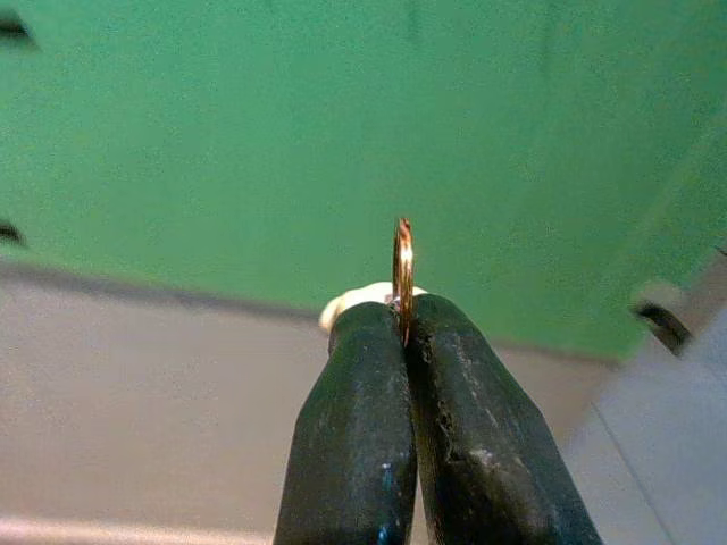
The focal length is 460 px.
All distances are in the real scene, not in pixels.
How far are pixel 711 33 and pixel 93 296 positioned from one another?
53.2 centimetres

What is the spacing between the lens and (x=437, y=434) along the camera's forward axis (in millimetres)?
63

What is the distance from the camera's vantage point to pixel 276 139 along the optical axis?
340 mm

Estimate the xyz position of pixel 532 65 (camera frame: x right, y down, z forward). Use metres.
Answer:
(0.118, -0.139, 0.313)

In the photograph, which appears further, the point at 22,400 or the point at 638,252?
the point at 22,400

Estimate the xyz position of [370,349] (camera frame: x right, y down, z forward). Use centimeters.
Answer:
(0.1, 1.3, 7.0)

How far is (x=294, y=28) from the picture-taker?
0.301m

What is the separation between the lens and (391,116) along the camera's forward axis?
33.2cm

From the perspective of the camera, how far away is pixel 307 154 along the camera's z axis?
1.137ft

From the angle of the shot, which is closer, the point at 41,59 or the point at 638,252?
the point at 41,59

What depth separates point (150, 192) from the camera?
362 millimetres

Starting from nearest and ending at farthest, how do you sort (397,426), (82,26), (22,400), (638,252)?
1. (397,426)
2. (82,26)
3. (638,252)
4. (22,400)

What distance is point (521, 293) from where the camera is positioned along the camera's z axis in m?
0.417

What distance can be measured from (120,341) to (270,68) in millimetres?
313

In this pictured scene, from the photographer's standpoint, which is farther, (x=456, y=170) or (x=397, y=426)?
(x=456, y=170)

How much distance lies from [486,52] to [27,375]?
1.784ft

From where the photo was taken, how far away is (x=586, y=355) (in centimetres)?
46.2

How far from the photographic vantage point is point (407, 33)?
0.303 metres

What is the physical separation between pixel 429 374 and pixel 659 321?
46.0 cm

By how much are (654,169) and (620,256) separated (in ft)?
0.260

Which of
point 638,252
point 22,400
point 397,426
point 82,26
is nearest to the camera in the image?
point 397,426

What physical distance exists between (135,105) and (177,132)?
3.3 centimetres

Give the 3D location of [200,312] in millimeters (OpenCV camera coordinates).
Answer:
(-153, 45, 433)
